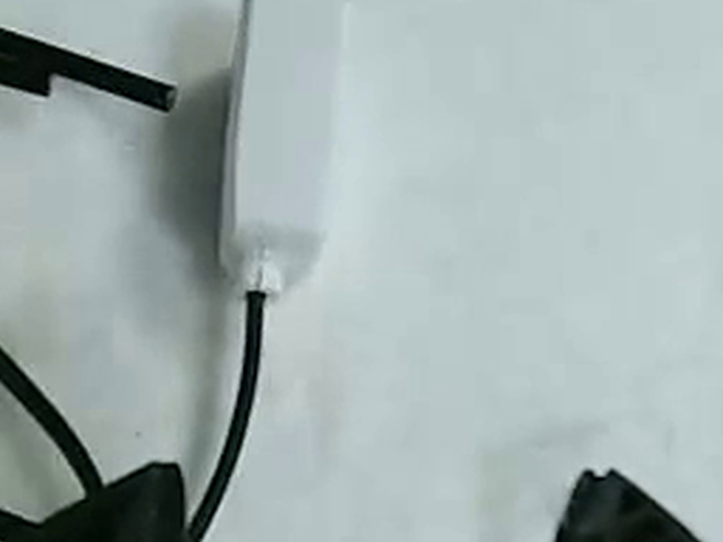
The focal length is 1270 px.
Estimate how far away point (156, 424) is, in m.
0.234
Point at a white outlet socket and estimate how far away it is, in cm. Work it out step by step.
Location: (283, 136)
Edges: (227, 132), (334, 141)
Span in pixels = √((334 - 227)² + (141 - 132)²) = 107 px
Actual span ≈ 1.9 cm
Distance from the camera = focal length · actual span / span in pixels = 1270 · 1.9 / 107 = 22.6 cm
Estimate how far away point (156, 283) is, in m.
0.243
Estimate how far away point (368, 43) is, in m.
0.264
